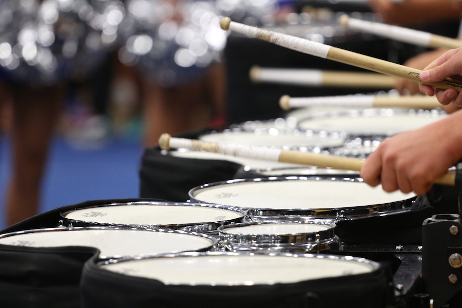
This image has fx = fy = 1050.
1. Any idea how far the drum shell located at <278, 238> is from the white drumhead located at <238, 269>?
0.11 m
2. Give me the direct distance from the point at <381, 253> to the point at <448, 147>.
0.16 m
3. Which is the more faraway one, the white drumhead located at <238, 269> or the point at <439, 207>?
The point at <439, 207>
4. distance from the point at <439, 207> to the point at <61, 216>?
0.57 m
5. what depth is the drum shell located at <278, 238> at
1.27 m
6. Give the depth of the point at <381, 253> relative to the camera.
1.34 m
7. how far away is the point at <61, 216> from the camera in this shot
1.42 m
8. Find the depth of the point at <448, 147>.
1.31 m
